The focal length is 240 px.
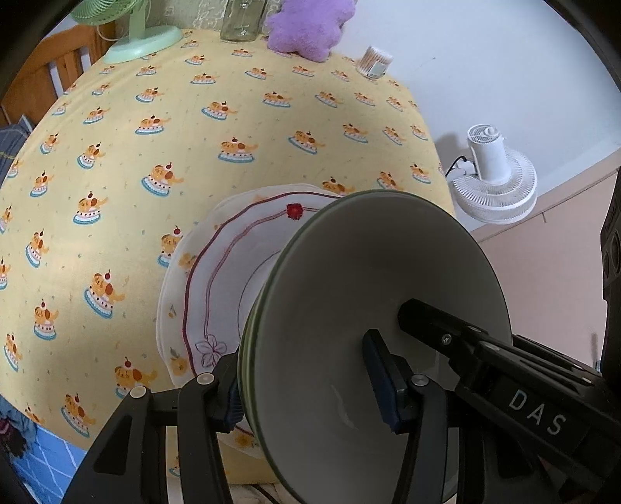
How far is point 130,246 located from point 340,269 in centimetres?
17.6

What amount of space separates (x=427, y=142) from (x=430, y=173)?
9.1cm

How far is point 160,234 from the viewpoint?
0.170m

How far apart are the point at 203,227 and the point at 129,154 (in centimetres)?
15.4

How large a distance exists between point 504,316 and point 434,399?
72mm

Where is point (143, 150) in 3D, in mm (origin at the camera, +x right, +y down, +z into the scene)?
(-178, -126, 178)

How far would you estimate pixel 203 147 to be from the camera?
0.203 meters

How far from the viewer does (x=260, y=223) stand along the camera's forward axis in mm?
152

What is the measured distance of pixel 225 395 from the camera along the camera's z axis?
0.071m

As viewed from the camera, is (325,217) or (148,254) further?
(148,254)

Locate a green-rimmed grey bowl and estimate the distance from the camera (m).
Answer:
(372, 310), 0.122 m

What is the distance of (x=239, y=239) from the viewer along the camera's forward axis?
14.5cm

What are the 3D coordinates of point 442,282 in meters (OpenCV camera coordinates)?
(0.069, 0.006, 0.115)

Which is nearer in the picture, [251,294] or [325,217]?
[325,217]

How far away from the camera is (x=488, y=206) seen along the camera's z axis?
0.489 metres

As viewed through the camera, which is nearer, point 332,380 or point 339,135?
point 332,380

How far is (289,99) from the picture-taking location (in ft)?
0.869

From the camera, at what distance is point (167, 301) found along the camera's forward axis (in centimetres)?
12.6
